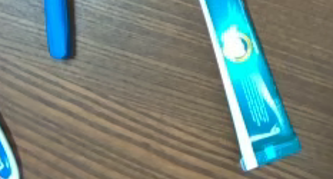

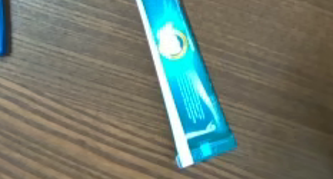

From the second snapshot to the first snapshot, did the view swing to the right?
No.
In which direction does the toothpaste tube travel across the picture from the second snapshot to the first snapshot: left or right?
Right.
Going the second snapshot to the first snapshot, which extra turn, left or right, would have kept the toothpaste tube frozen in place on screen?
Right.
